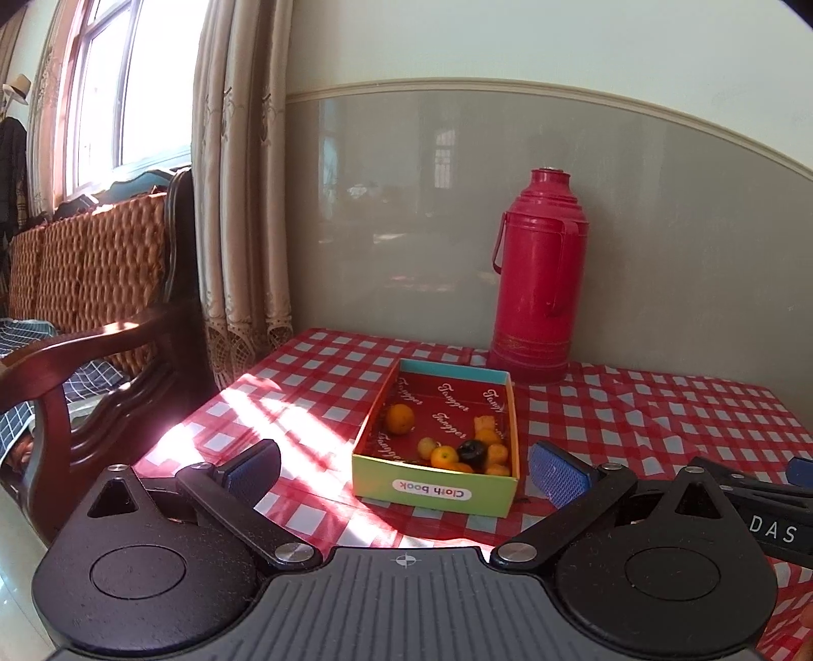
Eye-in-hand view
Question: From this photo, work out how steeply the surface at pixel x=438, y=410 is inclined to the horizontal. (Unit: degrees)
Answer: 2

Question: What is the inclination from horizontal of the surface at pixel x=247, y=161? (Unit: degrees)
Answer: 89

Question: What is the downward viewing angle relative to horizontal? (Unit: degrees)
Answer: 20

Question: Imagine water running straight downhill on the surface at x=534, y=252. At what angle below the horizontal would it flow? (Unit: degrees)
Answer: 87

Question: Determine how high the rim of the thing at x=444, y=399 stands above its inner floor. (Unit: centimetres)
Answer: 5.3

